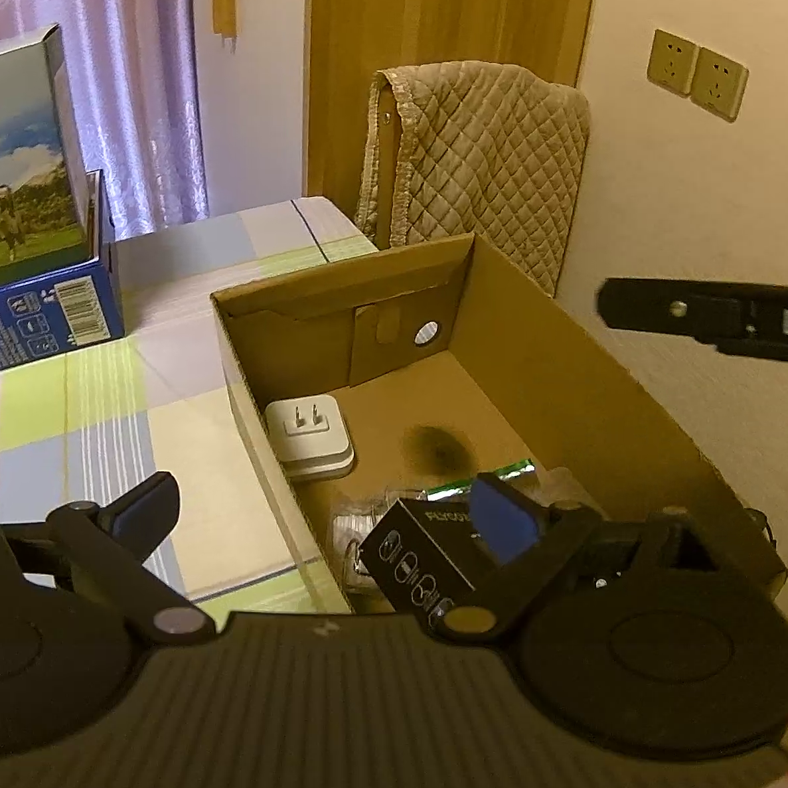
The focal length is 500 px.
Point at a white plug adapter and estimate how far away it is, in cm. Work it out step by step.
Location: (311, 437)
Opposite edges: (301, 397), (320, 479)
Span in pixels = sqrt((320 - 301)^2 + (479 - 397)^2) = 84 px
Real span: about 6.3 cm
Distance = focal length * real span / span in pixels = 500 * 6.3 / 84 = 37.5 cm
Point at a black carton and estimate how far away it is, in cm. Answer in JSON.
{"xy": [422, 552], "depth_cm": 22.2}
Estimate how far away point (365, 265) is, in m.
0.34
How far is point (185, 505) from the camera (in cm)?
34.4
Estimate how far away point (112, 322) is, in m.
0.44
